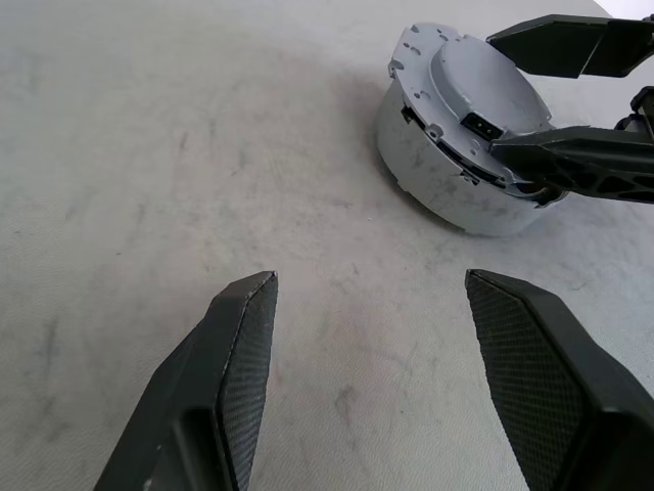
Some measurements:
**distance from camera to the motor housing located at [450, 188]?
[a] 4.2 centimetres
[b] 16.1 centimetres
[c] 8.2 centimetres
[d] 31.4 centimetres**
b

**does the surface at [101, 360] sit further than 5 centimetres away from the lens
[a] No
[b] Yes**
b

**Need depth of the surface at [508, 35] from the camera.
[a] 19.1 centimetres
[b] 9.2 centimetres
[c] 4.4 centimetres**
a

**The surface at [22, 474] — depth?
[a] 8.6 centimetres
[b] 17.7 centimetres**
a

**Along the viewing direction, how far away is the surface at [412, 384]?
[a] 25.2 centimetres
[b] 7.0 centimetres
[c] 3.7 centimetres
[d] 13.3 centimetres**
d

